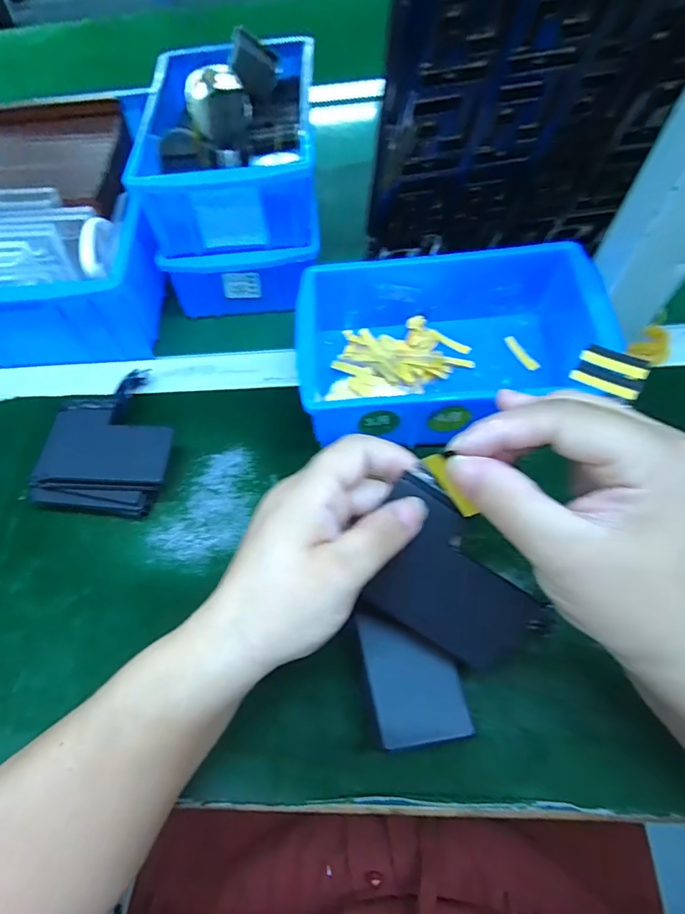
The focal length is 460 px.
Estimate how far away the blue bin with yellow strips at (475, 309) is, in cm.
34.1
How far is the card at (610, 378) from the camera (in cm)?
27.8
